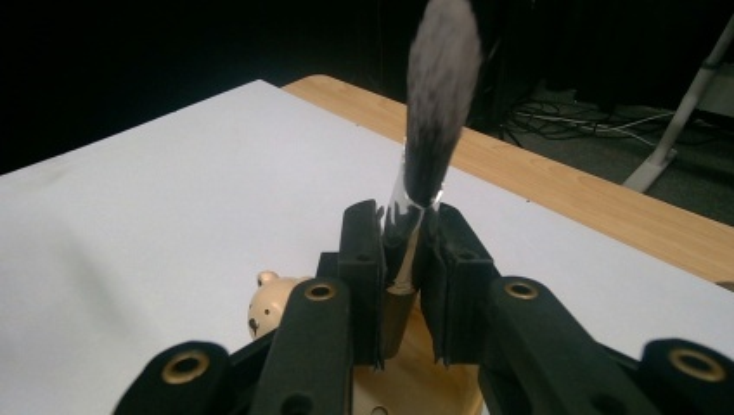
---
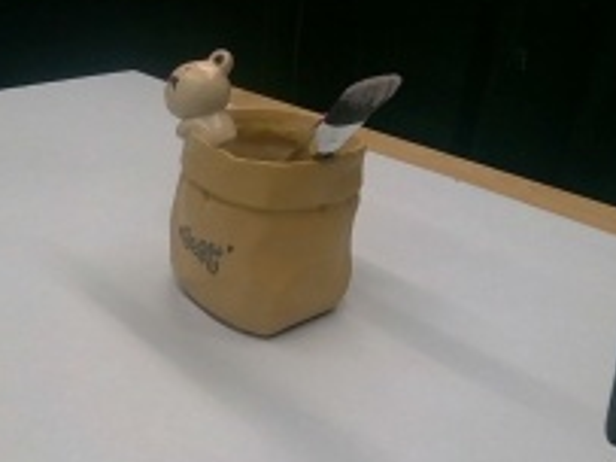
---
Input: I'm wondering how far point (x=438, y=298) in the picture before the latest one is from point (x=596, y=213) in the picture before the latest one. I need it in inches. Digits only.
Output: 11.8
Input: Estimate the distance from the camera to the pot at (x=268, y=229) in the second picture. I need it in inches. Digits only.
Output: 10.0
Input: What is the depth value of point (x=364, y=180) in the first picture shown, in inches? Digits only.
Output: 13.6
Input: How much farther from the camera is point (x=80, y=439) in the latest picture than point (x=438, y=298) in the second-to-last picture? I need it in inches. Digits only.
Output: 5.1
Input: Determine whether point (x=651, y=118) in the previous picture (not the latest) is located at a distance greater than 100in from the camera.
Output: No
